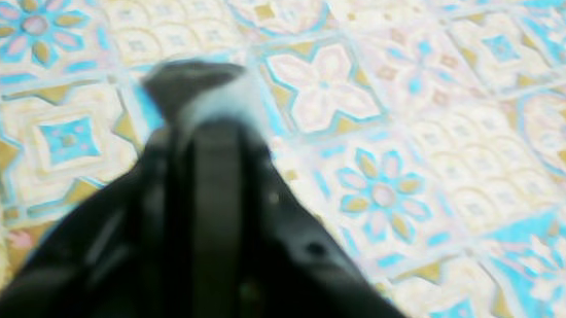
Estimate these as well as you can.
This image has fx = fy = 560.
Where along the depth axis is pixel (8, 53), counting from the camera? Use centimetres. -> about 33.2cm
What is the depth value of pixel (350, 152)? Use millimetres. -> about 372mm
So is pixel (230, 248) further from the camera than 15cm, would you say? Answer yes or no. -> no
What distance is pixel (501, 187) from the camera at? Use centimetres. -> about 39.7cm
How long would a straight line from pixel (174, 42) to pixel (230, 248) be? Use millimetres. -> about 307mm
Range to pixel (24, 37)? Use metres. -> about 0.342m
